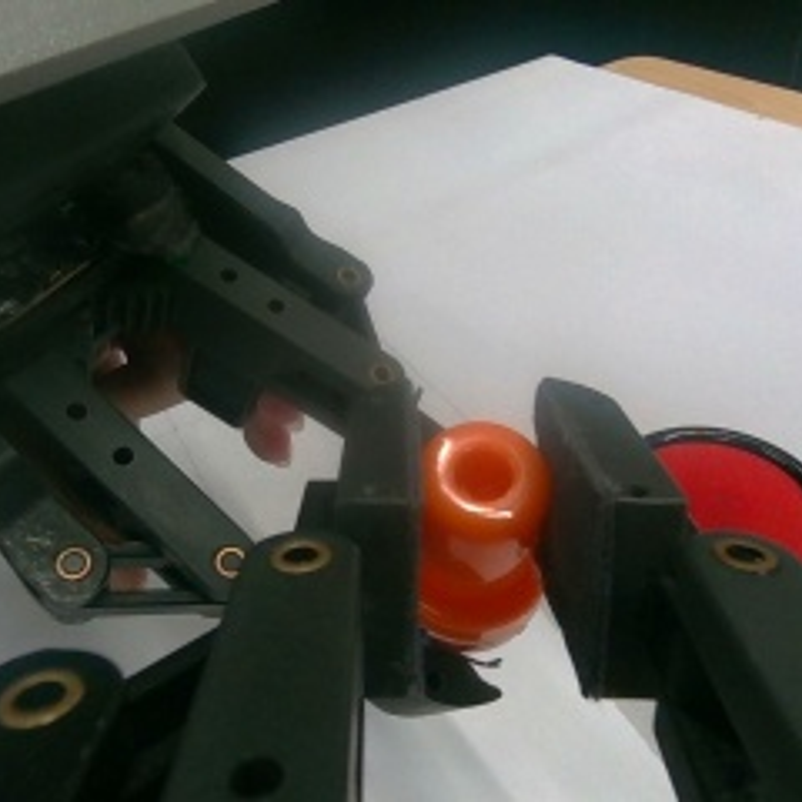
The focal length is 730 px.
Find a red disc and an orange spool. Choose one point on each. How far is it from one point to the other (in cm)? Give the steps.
Red disc: at (746, 496), depth ≈ 21.0 cm
Orange spool: at (486, 469), depth ≈ 9.5 cm
Difference in the image plane ≈ 8.9 cm
Depth difference = 21.0 - 9.5 = 11.5 cm
Total distance = √(difference in the image plane² + depth difference²) = √(8.9² + 11.5²) = 14.5 cm
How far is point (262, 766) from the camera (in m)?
0.05
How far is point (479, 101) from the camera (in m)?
0.51
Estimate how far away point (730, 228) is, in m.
0.34
